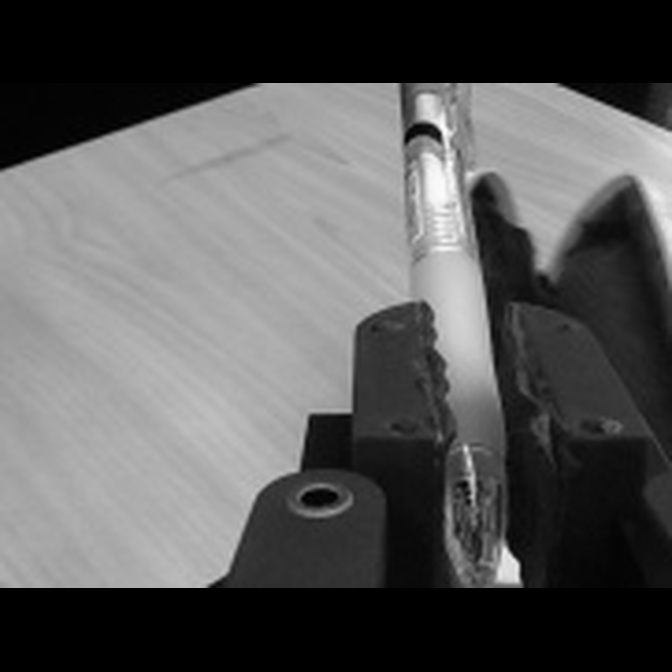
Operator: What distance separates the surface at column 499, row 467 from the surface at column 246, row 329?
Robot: The distance of the surface at column 499, row 467 from the surface at column 246, row 329 is about 11.7 inches.
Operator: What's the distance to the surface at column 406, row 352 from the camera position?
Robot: The surface at column 406, row 352 has a depth from the camera of 3.4 inches.
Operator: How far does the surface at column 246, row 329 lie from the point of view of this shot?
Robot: The z-distance from the camera to the surface at column 246, row 329 is 14.9 inches.
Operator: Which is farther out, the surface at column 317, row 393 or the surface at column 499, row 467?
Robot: Of the surface at column 317, row 393 and the surface at column 499, row 467, the camera is farther from the surface at column 317, row 393.
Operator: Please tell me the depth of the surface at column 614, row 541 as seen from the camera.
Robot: From where the picture was taken, the surface at column 614, row 541 is about 2.9 inches away.
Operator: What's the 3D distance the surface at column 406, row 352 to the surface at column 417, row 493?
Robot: The surface at column 406, row 352 and the surface at column 417, row 493 sit about 0.7 inches from each other.
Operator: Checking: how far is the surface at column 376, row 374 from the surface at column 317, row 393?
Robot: The vector from the surface at column 376, row 374 to the surface at column 317, row 393 has a length of 10.4 inches.
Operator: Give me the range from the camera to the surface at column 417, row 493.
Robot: From where the picture was taken, the surface at column 417, row 493 is about 3.0 inches away.
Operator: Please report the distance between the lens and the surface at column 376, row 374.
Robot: The estimated depth of the surface at column 376, row 374 from the camera is 3.3 inches.
